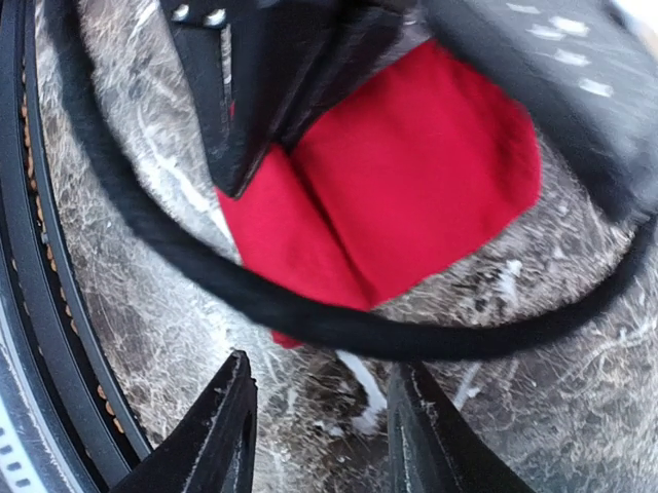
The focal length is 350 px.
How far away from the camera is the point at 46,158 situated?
0.14 m

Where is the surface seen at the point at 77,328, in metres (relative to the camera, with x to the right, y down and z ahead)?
(-0.112, 0.037, 0.134)

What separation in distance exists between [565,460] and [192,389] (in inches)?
6.99

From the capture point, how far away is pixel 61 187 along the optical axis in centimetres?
14.3

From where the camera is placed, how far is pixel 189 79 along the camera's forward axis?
10.1 centimetres

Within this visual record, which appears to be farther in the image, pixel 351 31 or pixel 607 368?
pixel 607 368

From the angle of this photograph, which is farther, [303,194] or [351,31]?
[303,194]

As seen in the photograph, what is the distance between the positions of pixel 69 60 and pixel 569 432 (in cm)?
33.5

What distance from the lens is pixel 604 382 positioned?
0.406 ft

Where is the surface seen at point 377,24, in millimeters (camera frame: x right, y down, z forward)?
(16, -60, 81)

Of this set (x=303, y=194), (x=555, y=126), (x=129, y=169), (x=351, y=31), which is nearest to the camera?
(x=555, y=126)

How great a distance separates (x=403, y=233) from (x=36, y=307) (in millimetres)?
177

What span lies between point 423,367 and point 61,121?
20.3cm

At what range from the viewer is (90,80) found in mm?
150

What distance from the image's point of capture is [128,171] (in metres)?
0.14

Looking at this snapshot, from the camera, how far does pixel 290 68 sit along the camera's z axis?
0.08m

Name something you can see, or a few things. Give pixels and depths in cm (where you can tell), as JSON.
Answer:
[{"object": "socks", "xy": [411, 185], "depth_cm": 13.2}, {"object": "black cable", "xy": [309, 313]}]

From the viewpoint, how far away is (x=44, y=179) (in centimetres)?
14.4
